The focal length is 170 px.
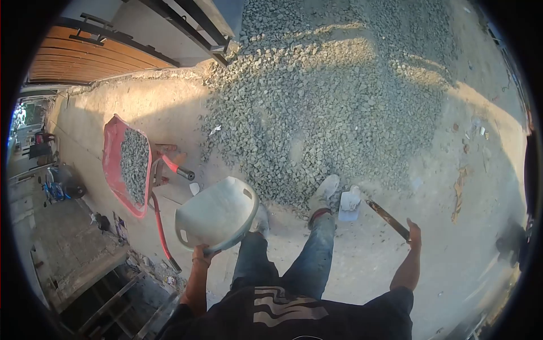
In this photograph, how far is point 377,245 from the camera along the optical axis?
1.227 metres

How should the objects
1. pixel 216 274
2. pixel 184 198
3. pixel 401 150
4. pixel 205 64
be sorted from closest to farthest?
pixel 401 150 → pixel 205 64 → pixel 184 198 → pixel 216 274

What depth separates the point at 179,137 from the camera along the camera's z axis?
4.305 ft

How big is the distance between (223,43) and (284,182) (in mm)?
933

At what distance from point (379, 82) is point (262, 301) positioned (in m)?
1.111

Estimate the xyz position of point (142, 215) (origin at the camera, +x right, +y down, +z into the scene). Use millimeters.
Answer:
(-894, 278, 902)

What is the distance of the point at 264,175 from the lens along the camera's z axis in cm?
111.7

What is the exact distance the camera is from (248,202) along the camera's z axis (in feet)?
2.768

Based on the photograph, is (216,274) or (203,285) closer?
(203,285)

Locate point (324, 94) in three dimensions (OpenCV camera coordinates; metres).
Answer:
(0.300, -0.478, 0.933)

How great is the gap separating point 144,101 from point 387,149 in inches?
86.14

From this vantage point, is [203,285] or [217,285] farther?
[217,285]

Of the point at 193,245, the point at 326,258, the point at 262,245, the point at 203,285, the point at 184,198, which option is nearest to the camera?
the point at 203,285

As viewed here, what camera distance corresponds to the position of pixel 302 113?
1019 mm

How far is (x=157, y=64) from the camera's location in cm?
101.2

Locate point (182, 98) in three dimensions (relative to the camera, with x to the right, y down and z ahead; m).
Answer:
(-0.785, -0.655, 1.233)

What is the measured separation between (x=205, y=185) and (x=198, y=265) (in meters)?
0.967

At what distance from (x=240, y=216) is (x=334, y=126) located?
28.81 inches

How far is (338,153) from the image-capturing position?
1.052m

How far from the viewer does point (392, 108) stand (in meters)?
0.856

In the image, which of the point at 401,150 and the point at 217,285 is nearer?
the point at 401,150

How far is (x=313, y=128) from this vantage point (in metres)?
1.047

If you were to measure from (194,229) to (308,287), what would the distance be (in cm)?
58.8
